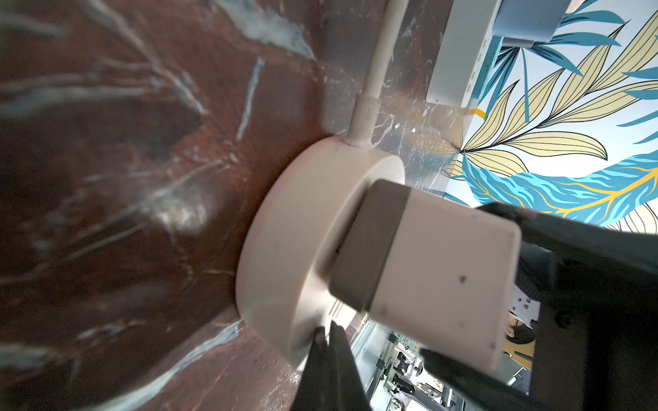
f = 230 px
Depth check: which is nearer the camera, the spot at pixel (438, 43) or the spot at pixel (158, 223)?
The spot at pixel (158, 223)
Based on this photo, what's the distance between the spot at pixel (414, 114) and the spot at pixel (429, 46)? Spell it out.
Five centimetres
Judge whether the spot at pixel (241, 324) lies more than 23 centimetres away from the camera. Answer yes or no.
No
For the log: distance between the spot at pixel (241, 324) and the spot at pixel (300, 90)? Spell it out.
Nine centimetres
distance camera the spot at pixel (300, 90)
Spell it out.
Eight centimetres
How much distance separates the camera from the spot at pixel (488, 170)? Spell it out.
Seventy-seven centimetres
